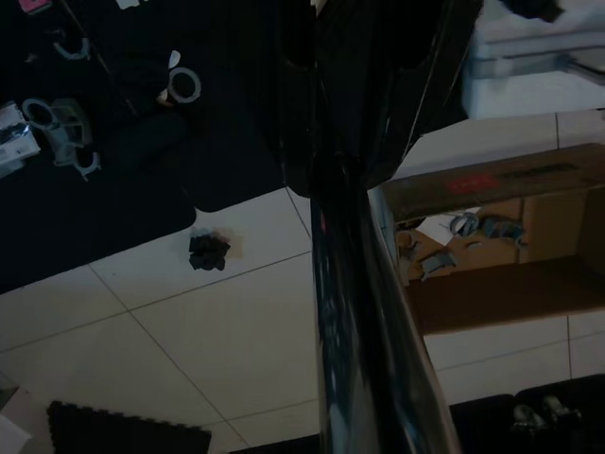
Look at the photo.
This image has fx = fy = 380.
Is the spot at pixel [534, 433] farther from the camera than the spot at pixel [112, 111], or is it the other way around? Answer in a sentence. It's the spot at pixel [534, 433].
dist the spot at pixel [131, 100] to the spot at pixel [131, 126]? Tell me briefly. About 41 millimeters.
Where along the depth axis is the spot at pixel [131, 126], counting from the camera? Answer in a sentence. The depth is 625 millimeters.
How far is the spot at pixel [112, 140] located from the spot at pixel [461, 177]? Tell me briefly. approx 607 millimeters
